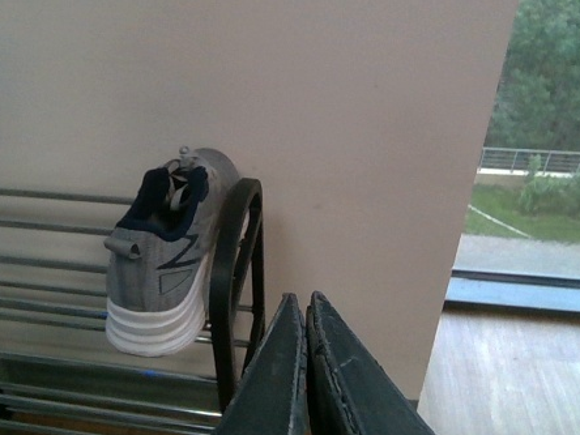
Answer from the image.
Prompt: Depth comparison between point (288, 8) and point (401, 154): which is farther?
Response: point (401, 154)

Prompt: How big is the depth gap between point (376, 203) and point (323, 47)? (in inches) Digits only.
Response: 4.0

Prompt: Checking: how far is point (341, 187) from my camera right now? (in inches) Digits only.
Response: 23.9

